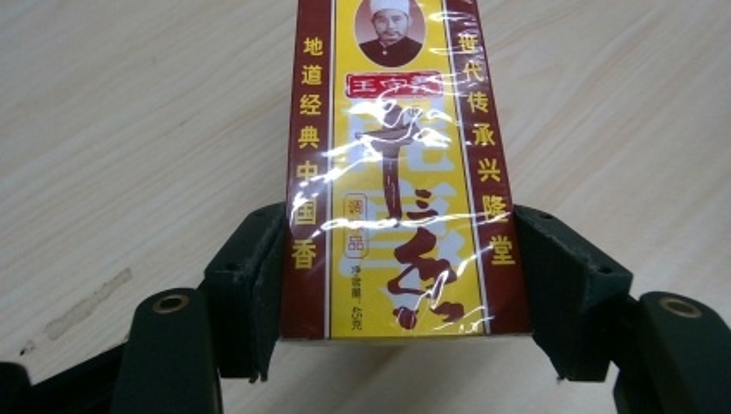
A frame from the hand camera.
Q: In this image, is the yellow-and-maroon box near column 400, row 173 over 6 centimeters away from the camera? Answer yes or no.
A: yes
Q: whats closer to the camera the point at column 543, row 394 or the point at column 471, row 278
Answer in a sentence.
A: The nearer one is the point at column 471, row 278.
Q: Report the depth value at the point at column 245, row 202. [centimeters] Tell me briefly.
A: Close to 17.4 centimeters.
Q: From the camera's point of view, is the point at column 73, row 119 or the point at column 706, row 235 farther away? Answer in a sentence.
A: I'd go with the point at column 73, row 119.
